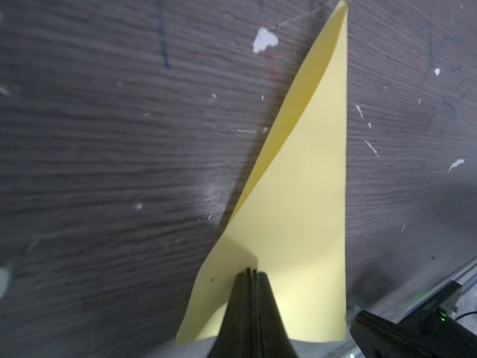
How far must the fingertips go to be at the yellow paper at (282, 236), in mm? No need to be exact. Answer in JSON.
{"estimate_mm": 30}
